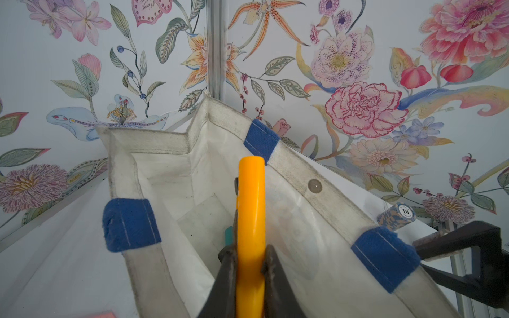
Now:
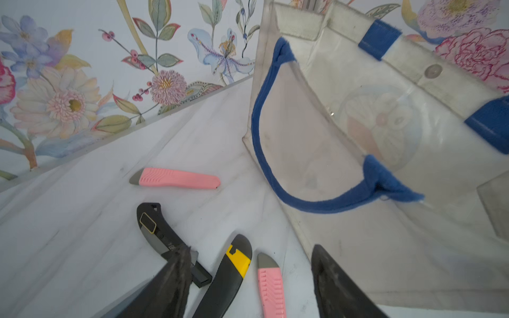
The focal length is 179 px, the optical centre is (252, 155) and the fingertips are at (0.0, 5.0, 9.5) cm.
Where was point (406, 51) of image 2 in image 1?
[288, 158]
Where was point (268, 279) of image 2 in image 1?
out of view
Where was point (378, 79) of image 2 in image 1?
[269, 184]
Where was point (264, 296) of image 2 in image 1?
out of view
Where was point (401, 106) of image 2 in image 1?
[295, 219]
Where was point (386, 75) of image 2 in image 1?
[275, 182]
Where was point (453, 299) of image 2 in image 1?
out of view
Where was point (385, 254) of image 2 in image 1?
out of view
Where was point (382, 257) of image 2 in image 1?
out of view
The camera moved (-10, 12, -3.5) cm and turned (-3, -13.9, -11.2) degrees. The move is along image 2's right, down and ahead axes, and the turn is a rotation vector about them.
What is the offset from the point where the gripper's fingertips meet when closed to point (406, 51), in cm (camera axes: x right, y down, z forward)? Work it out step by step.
Same point in image 1: (288, 158)
Lens distortion: small
Corrected for the turn = (288, 158) rotated by (3, 13.9, 11.2) degrees = (336, 160)
Shift in y = 160 - 51 = 109 px
Pixels from centre = 160 - 155 = 5 px
Depth = (focal length × move down - pixels from centre × move ahead) / shift = (179 × 12 - 5 × (-3.5)) / 109 = (2148 - (-17.5)) / 109 = 2165.5 / 109 = 19.9 cm
Right of the camera ≈ 17.3 cm
Down from the camera ≈ -10.9 cm
From the fingertips = (right, down, depth) - fingertips = (17.3, -10.9, 19.9) - (0.0, 5.0, 9.5) = (17.3, -15.9, 10.4) cm
Between the fingers? no
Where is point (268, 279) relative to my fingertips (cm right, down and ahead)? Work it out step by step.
Same point in image 1: out of view, so can't triangulate
Estimated depth ≈ 25.5 cm
Right of the camera ≈ 2.3 cm
Down from the camera ≈ 16.7 cm
From the fingertips = (right, down, depth) - fingertips = (2.3, 16.7, 25.5) - (0.0, 5.0, 9.5) = (2.3, 11.7, 16.0) cm
Between the fingers? no
